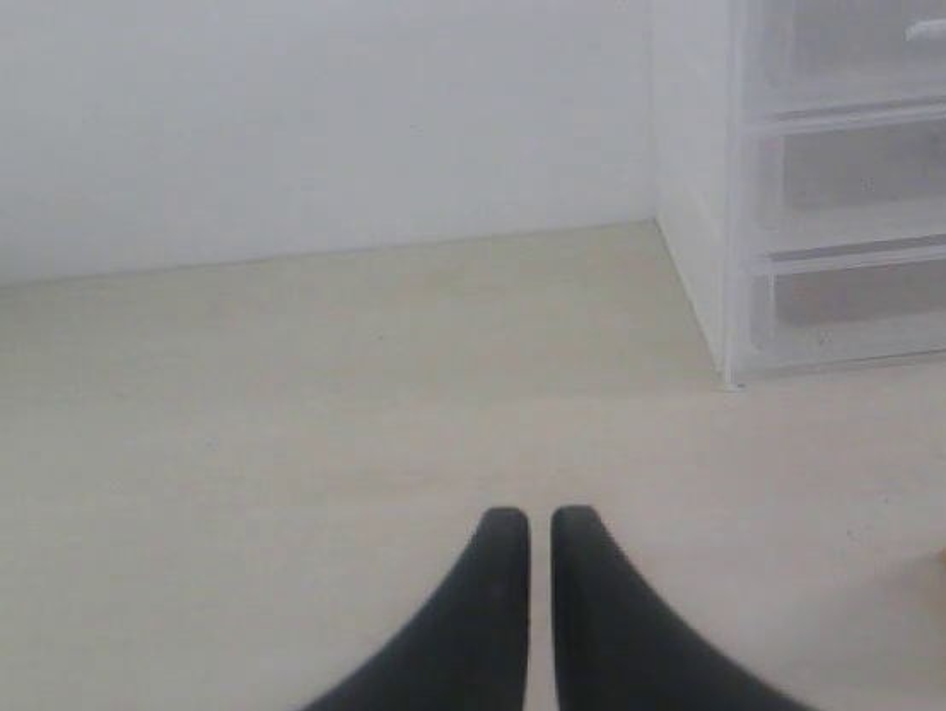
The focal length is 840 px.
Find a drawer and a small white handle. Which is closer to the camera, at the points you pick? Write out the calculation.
Drawer: at (847, 183), depth ≈ 41.9 cm
Small white handle: at (928, 29), depth ≈ 37.8 cm
Comparison: 37.8 < 41.9
Closer: small white handle
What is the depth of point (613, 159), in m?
0.646
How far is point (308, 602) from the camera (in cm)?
36.7
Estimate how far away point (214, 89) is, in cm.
60.7
